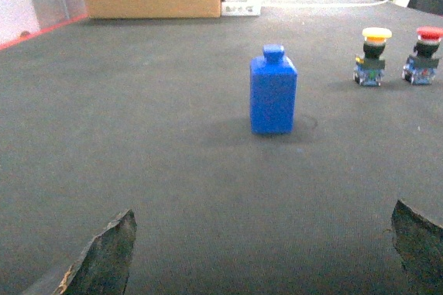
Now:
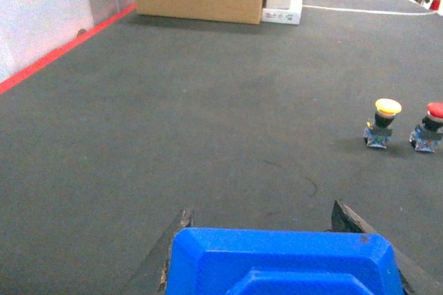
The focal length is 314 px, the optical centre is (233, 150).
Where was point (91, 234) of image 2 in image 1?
[28, 194]
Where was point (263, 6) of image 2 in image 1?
[222, 0]
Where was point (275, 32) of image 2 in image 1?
[237, 21]
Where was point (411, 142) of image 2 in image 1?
[405, 77]
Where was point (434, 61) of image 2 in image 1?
[399, 29]
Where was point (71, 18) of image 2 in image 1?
[11, 17]
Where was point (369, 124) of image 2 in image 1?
[358, 59]
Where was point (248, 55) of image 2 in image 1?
[213, 36]
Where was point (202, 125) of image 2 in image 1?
[170, 86]
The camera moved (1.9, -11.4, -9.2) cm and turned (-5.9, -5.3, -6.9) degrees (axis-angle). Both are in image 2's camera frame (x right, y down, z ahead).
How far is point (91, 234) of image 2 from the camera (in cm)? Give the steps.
Same point in image 1: (28, 194)
Lens distortion: small
Corrected for the turn = (28, 194) rotated by (5.9, 5.3, 6.9) degrees = (66, 138)
Shift in y = 138 − 234 = -96 px
Pixels from centre = 138 − 150 = -12 px
Depth = (focal length × move down − pixels from centre × move ahead) / shift = (314 × (-11.4) − (-12) × (-9.2)) / (-96) = (-3579.6 − 110.4) / (-96) = -3690 / (-96) = 38.4 cm
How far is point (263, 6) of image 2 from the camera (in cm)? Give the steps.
Same point in image 1: (222, 0)
Lens distortion: small
Corrected for the turn = (222, 0) rotated by (5.9, 5.3, 6.9) degrees = (272, -41)
Shift in y = -41 − 6 = -47 px
Pixels from centre = -41 − 150 = -191 px
Depth = (focal length × move down − pixels from centre × move ahead) / shift = (314 × (-11.4) − (-191) × (-9.2)) / (-47) = (-3579.6 − 1757.2) / (-47) = -5336.8 / (-47) = 113.5 cm
